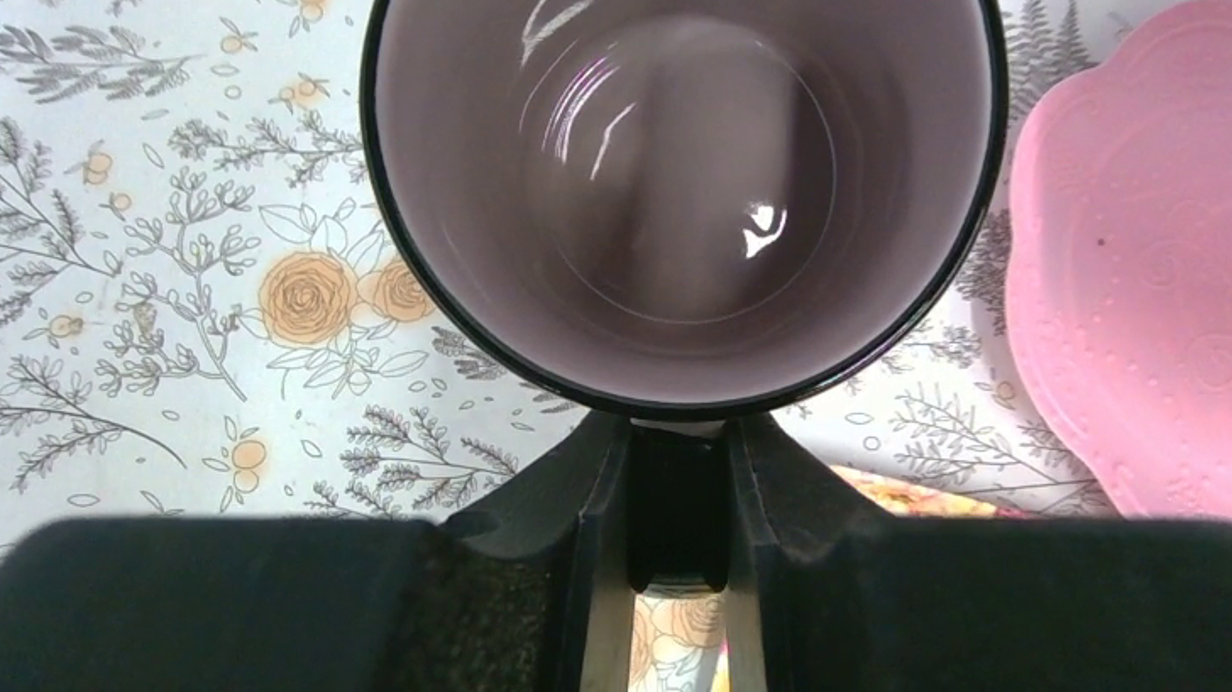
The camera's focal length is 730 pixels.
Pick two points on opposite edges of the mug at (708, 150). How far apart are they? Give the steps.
Physical span ≈ 8.7 cm
Endpoints: (368, 150), (1002, 150)
Span in the image = 1002 - 368 = 634 px
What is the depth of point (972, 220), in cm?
10.2
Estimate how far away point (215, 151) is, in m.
0.305
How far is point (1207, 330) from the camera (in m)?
0.309
